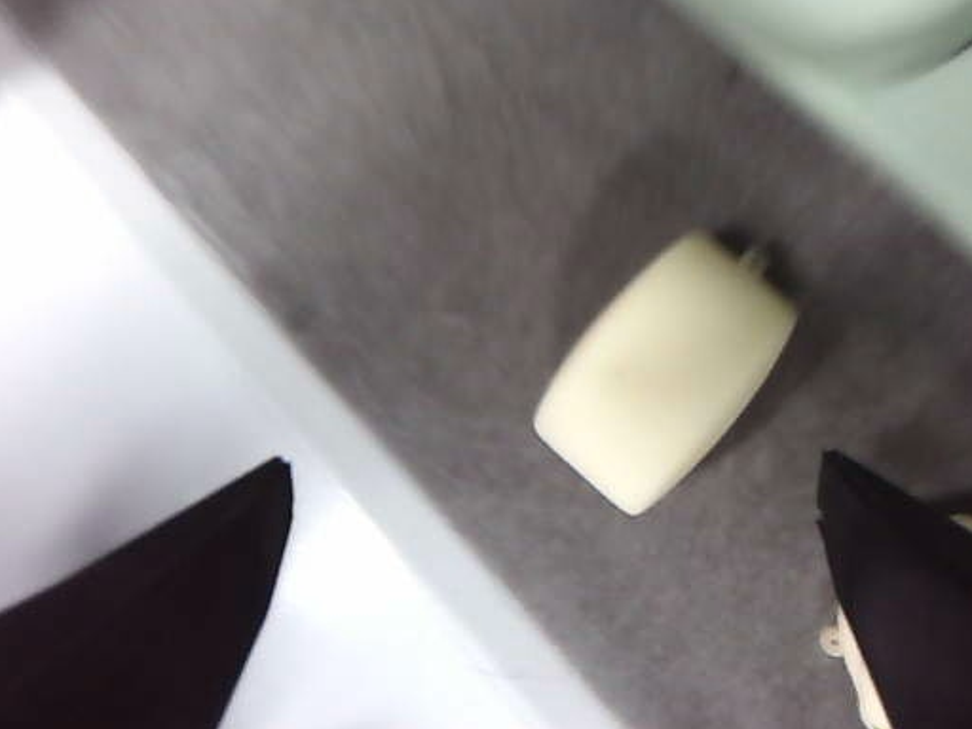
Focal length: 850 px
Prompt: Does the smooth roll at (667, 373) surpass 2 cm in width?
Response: yes

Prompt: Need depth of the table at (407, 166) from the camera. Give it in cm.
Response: I'd estimate 24.1 cm.

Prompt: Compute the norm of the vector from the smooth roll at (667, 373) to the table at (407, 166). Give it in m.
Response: 0.105 m or so.

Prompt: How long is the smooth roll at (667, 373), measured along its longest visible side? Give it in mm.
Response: Looks like 69 mm.

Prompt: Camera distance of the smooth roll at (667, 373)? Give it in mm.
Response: About 176 mm from the camera.

